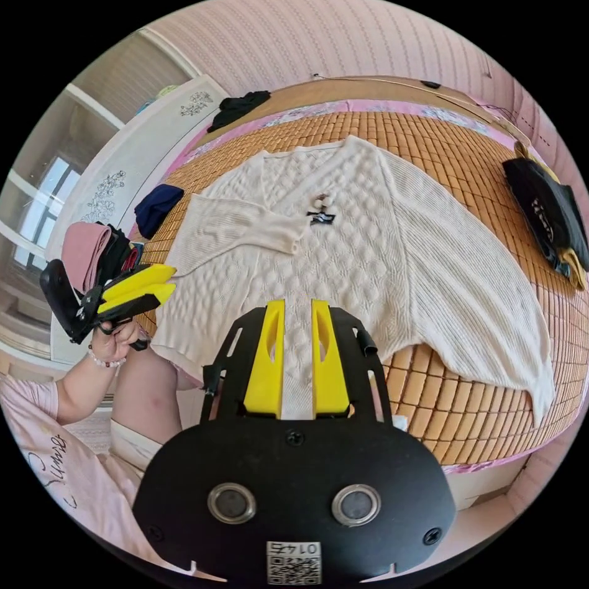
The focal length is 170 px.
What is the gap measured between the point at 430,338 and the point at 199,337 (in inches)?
15.53

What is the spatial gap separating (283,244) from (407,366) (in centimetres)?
27.2

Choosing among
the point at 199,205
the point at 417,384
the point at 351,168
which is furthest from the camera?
the point at 199,205

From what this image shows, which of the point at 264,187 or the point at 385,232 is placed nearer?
the point at 385,232

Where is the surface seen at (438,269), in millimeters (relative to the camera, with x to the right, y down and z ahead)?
(206, -37, 200)

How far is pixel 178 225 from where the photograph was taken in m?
0.51

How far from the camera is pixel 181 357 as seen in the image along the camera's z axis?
13.12 inches

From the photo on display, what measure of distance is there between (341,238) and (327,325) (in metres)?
0.21

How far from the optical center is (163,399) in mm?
368

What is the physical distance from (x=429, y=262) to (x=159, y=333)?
59.2 cm

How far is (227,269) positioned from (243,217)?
0.429ft

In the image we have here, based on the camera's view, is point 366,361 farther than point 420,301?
No

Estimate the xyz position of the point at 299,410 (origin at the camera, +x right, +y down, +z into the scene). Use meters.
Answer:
(0.006, 0.162, 0.213)

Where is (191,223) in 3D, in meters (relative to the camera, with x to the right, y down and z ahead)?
(-0.315, -0.219, 0.458)

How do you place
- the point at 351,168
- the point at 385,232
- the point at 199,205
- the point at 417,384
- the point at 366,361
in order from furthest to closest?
the point at 199,205 > the point at 351,168 > the point at 385,232 > the point at 417,384 > the point at 366,361

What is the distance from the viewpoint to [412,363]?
0.18 metres

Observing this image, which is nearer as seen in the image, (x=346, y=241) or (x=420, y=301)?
(x=420, y=301)

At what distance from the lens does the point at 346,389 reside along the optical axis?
0.06 meters

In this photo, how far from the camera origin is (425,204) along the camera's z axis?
23.5 cm

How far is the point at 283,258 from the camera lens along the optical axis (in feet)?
0.97

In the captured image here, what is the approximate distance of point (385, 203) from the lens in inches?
10.22

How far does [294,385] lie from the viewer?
227 mm

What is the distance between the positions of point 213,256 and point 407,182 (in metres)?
0.43
